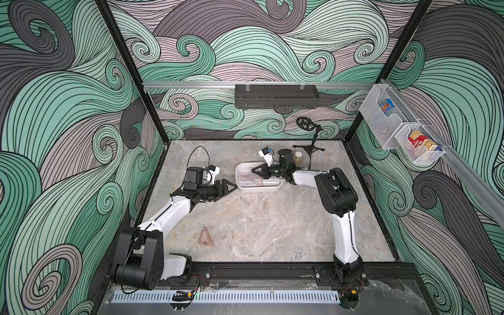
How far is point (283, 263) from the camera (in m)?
0.778
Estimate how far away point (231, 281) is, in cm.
73.9
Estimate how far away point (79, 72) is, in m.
0.641
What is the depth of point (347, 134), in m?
1.237
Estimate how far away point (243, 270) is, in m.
0.771
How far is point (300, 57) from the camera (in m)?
0.882
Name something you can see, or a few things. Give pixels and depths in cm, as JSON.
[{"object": "black front base rail", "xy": [384, 272], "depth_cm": 76.6}, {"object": "blue packet in bin", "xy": [386, 108], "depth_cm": 85.7}, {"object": "pink small triangle ruler", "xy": [205, 238], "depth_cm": 84.6}, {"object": "red boxes in bin", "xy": [416, 138], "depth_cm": 67.7}, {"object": "black tripod microphone stand", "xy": [307, 124], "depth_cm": 98.0}, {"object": "white perforated cable duct", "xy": [318, 294], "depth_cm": 71.1}]
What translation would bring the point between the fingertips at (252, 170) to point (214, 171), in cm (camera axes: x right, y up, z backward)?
-16.4, 0.8, 17.1
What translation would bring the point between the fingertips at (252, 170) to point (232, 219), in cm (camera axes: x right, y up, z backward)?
-9.5, -22.5, 8.6
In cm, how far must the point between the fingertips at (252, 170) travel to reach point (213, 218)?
30.1
